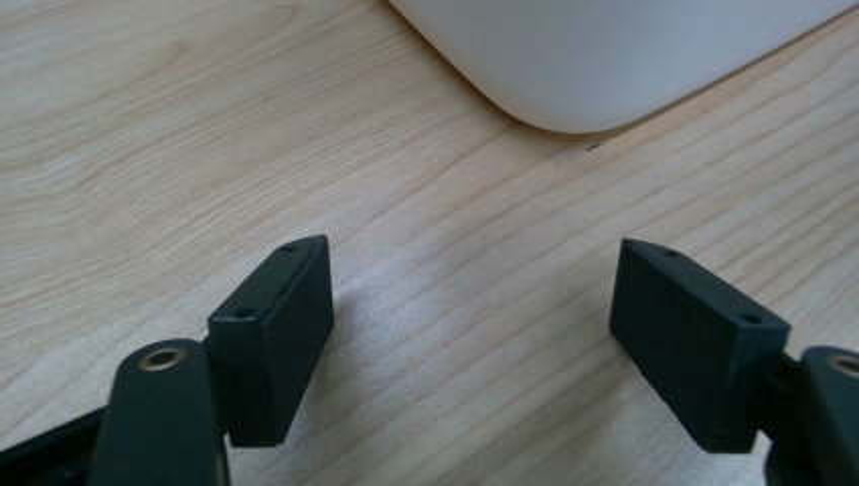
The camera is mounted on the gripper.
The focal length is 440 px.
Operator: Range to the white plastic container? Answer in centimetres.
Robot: 11 cm
